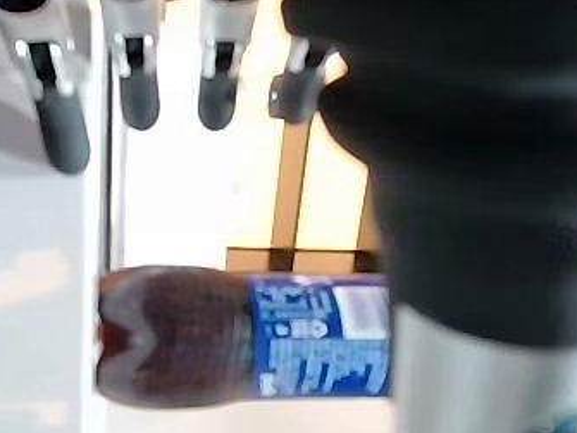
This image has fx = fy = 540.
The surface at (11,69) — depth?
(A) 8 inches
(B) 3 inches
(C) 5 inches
C
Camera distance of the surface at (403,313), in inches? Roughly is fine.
3 inches
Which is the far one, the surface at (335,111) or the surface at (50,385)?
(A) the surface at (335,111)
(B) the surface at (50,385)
B
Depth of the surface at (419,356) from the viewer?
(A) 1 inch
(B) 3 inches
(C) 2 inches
B
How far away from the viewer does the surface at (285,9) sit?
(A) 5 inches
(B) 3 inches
B
